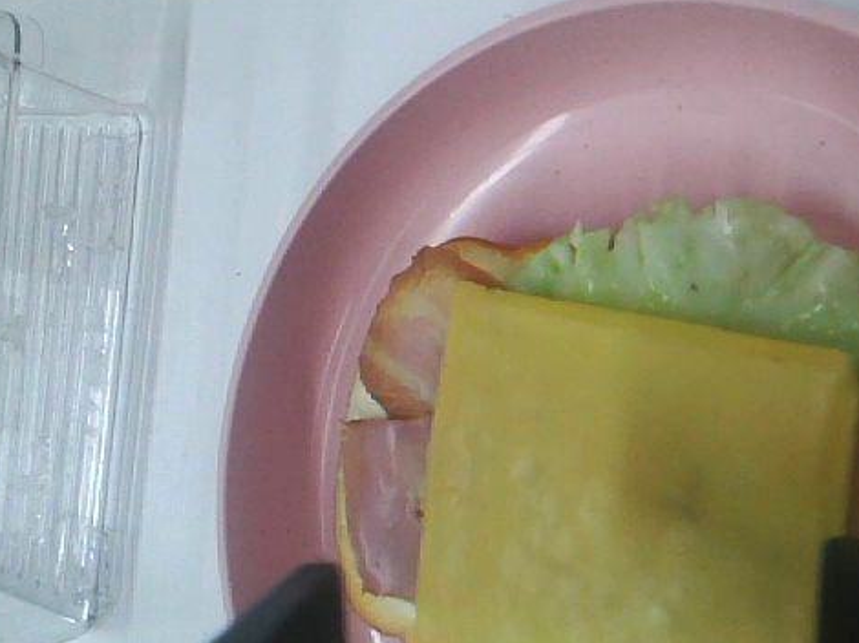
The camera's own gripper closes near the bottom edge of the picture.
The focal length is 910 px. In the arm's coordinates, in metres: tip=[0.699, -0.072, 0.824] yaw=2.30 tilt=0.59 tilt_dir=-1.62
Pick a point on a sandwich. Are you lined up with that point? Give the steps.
Sandwich: at (615, 432)
Going straight down, the gripper lands at: (666, 567)
Gap right in the picture ≈ -0.010 m
Gap up in the picture ≈ 0.024 m
Picture right, in the arm's axes = (cos(yaw), sin(yaw)) = (cos(2.30), sin(2.30)) = (-0.666, 0.746)
Picture up, in the arm's axes = (-sin(yaw), cos(yaw)) = (-0.746, -0.666)
Move = gap right · picture right + gap up · picture up = -0.010 · (-0.666, 0.746) + 0.024 · (-0.746, -0.666) = (-0.011, -0.023) m
New position = tip + move = (0.699, -0.072) + (-0.011, -0.023) = (0.688, -0.095) m
Length of the move = √((-0.011)² + (-0.023)²) = 0.025 m
Lined up (within 0.02 m)? 0.025 ≥ 0.02, so no
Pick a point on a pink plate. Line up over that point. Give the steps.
Pink plate: at (607, 103)
Going straight down, the gripper lands at: (666, 567)
Gap right in the picture ≈ -0.022 m
Gap up in the picture ≈ 0.094 m
Picture right, in the arm's axes = (cos(yaw), sin(yaw)) = (cos(2.30), sin(2.30)) = (-0.666, 0.746)
Picture up, in the arm's axes = (-sin(yaw), cos(yaw)) = (-0.746, -0.666)
Move = gap right · picture right + gap up · picture up = -0.022 · (-0.666, 0.746) + 0.094 · (-0.746, -0.666) = (-0.055, -0.079) m
New position = tip + move = (0.699, -0.072) + (-0.055, -0.079) = (0.644, -0.151) m
Length of the move = √((-0.055)² + (-0.079)²) = 0.096 m
Lined up to begin with (within 0.02 m)? 0.096 ≥ 0.02, so no
